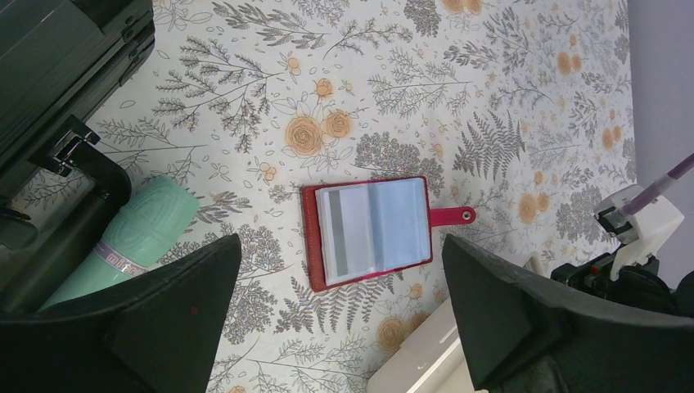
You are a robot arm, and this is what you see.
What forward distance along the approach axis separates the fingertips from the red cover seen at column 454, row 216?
17.5 centimeters.

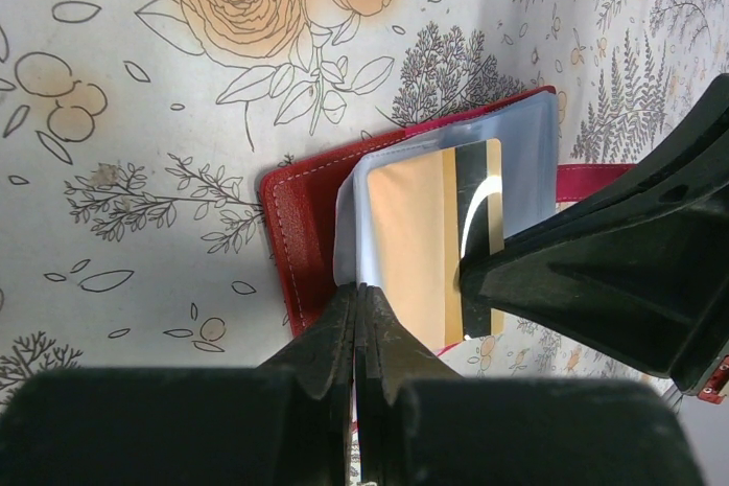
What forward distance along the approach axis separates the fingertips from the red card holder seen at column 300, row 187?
1.6 centimeters.

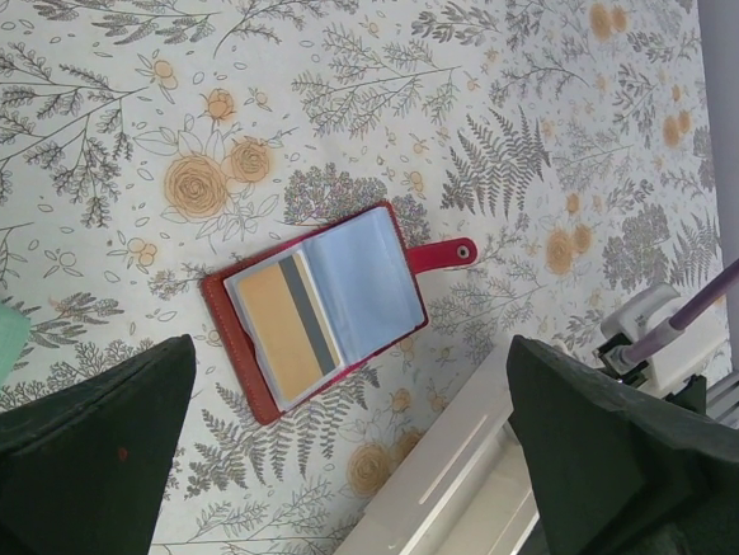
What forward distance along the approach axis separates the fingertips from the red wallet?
20.7 centimeters.

